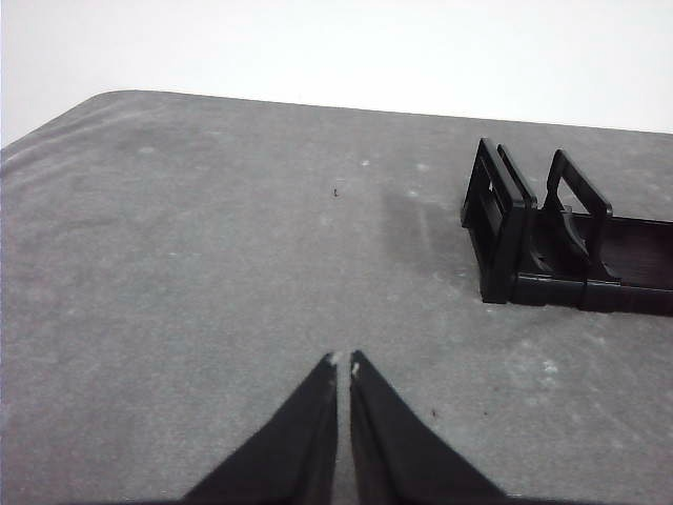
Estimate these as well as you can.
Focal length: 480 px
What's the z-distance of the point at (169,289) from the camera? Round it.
It's about 0.32 meters away.
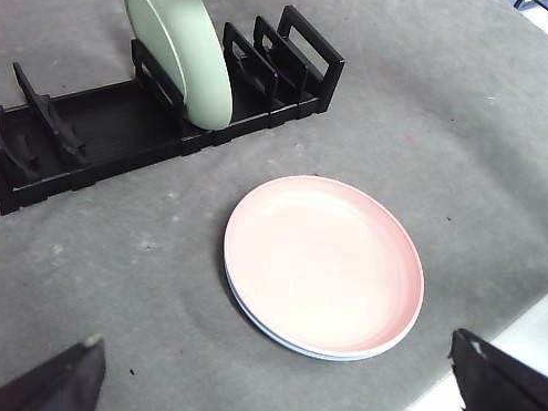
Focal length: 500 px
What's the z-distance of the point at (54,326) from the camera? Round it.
It's about 0.42 meters away.
